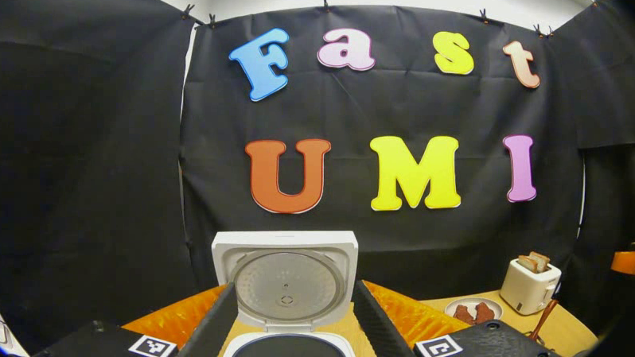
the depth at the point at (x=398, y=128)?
Depth: 84.6 cm.
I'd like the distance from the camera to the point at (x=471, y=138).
It's about 81.2 cm away.
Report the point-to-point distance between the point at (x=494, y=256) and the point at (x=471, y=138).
Roughly 51.8 cm in a straight line.
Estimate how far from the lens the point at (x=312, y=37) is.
About 87.8 cm.
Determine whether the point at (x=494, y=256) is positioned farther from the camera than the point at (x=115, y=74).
Yep.
